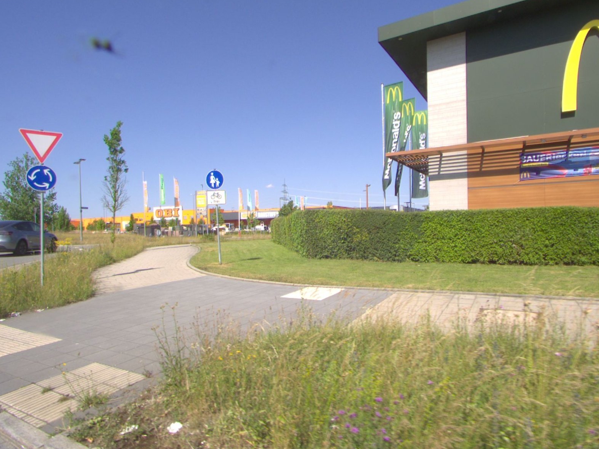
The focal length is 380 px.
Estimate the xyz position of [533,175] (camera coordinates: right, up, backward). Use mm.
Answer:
(9043, 1806, -14370)

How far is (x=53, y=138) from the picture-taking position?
901 cm

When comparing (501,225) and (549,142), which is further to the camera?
(549,142)

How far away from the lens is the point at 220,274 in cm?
1004

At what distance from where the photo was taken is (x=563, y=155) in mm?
13846

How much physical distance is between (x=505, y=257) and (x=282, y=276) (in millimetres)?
5810

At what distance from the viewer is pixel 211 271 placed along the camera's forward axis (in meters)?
10.5

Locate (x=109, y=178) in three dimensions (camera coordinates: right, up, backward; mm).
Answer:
(-9765, 2274, -19474)

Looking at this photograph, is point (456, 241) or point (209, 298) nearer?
point (209, 298)

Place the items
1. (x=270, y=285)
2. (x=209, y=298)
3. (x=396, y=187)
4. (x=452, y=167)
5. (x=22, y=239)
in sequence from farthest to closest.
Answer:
(x=396, y=187)
(x=22, y=239)
(x=452, y=167)
(x=270, y=285)
(x=209, y=298)

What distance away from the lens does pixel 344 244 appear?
12.5m

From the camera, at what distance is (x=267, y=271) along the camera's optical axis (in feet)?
33.6

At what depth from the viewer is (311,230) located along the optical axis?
43.3 feet

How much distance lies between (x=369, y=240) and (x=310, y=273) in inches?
125

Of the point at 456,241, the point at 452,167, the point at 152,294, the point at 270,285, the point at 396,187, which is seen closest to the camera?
the point at 152,294

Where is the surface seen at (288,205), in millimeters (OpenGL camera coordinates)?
(-1484, 2393, -50591)

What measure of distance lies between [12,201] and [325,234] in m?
53.5

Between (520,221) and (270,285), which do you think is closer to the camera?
(270,285)

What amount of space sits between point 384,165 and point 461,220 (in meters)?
15.4

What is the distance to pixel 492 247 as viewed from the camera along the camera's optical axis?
32.1 feet

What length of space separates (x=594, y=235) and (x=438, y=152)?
7961mm

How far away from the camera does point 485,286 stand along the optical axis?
7071mm

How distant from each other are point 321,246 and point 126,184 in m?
12.1
